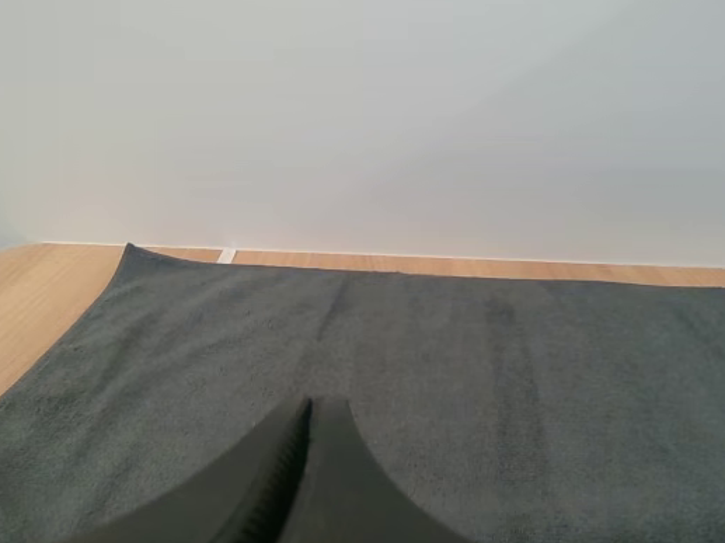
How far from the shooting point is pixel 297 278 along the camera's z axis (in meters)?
0.455

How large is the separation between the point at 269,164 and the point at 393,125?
0.356 ft

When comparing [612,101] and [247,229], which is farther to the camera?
[247,229]

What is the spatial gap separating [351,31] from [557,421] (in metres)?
0.305

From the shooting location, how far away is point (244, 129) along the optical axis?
17.65 inches

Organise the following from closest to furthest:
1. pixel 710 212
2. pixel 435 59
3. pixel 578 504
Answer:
pixel 578 504 < pixel 435 59 < pixel 710 212

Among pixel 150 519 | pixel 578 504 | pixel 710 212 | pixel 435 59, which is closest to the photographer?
pixel 150 519

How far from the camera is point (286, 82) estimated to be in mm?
427

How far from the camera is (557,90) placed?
0.419m

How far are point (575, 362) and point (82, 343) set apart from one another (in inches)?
13.12

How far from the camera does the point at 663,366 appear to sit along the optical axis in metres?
0.361

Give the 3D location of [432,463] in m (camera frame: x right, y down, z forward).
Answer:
(0.037, 0.100, 0.283)

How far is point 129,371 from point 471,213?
29.7 centimetres

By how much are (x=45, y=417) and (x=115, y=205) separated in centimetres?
23.1

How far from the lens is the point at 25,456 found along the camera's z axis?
287mm

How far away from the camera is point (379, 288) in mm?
442

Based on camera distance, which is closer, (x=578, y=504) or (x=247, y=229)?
(x=578, y=504)

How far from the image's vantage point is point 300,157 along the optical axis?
1.504ft

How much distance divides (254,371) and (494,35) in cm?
29.3

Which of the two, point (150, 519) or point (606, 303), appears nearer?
point (150, 519)

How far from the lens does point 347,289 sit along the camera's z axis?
17.30 inches

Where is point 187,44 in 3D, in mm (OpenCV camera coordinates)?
(-133, -172, 417)

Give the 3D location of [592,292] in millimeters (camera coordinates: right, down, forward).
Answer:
(187, 17, 442)
